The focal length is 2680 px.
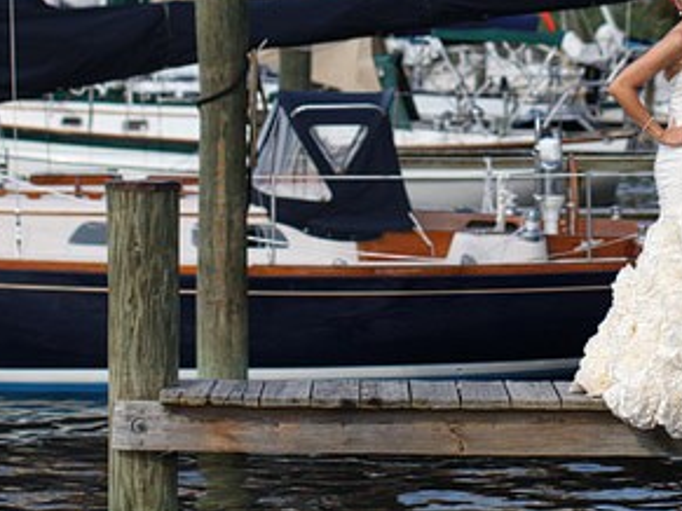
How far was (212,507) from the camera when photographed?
14505 mm

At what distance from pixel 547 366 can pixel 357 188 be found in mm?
1828

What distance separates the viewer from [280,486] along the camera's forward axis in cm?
1523

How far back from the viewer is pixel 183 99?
3213cm

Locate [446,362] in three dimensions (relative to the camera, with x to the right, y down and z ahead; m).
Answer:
(0.70, 0.71, 17.93)

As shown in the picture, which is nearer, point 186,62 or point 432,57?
point 186,62

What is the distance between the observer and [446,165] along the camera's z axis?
90.6 feet

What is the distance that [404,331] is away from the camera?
17779 millimetres

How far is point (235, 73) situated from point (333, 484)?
2544 mm

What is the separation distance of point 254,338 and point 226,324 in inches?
145

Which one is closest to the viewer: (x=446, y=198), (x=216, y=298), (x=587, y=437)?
(x=587, y=437)

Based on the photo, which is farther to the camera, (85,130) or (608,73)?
(608,73)

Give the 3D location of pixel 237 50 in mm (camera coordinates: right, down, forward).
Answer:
(-544, -1085, 14291)

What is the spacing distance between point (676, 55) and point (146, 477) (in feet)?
8.72

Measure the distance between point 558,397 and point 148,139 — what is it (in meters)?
18.6

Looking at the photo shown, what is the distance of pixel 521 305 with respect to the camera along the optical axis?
58.1 ft

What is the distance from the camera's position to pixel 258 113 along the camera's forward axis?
15.7 meters

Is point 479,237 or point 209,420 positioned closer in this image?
point 209,420

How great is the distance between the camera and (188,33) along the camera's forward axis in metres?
17.1

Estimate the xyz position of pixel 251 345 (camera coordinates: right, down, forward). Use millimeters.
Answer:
(-583, 592, 17646)

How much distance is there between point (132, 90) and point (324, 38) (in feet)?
46.4

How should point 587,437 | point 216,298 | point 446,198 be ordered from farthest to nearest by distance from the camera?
point 446,198 > point 216,298 > point 587,437

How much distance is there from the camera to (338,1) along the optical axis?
17.5m
